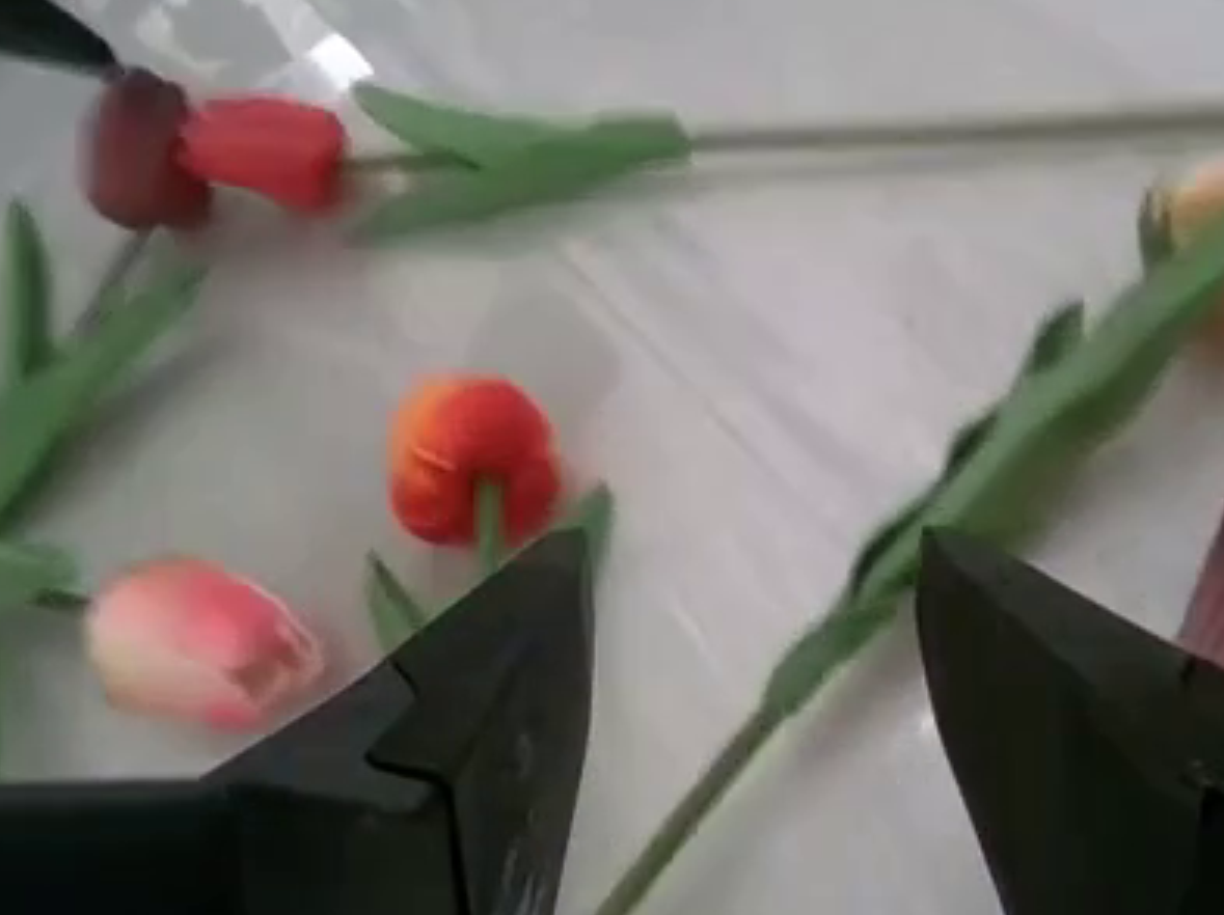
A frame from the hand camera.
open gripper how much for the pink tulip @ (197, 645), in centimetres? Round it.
around 3 centimetres
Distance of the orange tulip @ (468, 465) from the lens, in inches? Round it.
around 8 inches
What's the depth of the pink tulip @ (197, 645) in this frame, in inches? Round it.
around 7 inches
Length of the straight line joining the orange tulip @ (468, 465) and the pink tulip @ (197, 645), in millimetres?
around 60 millimetres
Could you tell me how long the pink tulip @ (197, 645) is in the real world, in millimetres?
around 46 millimetres
